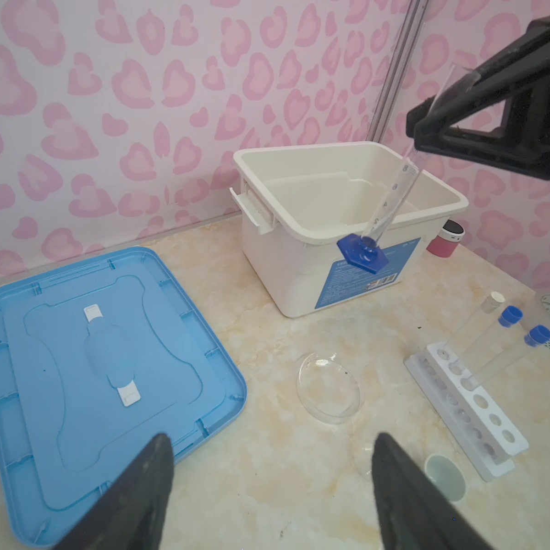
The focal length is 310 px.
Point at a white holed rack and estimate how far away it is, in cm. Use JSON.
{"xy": [484, 430], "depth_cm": 35.8}
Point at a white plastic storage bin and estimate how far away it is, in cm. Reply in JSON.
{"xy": [313, 189], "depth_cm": 60.0}
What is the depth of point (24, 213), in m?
0.465
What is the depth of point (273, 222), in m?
0.403
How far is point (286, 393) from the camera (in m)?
0.403
